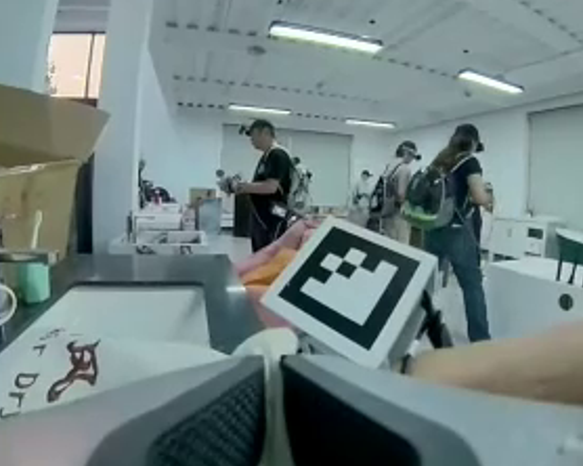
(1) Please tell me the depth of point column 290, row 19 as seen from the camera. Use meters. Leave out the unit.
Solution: 2.78
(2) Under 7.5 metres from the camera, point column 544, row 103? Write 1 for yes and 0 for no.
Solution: 1
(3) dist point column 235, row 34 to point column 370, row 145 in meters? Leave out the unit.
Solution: 2.45
